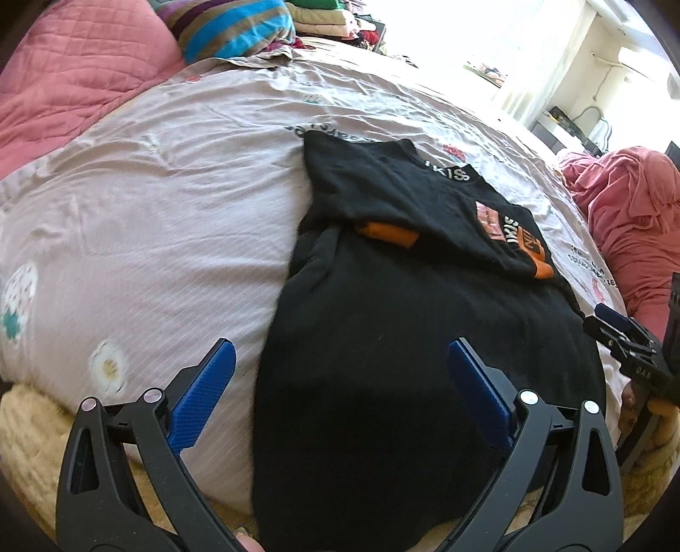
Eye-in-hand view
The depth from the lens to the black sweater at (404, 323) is 17 cm.
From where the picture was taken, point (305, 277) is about 15 cm away.
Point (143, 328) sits 13 cm from the camera.
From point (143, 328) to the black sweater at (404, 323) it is 17 cm.
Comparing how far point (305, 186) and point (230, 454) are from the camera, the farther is point (305, 186).
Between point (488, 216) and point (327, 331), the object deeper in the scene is point (488, 216).
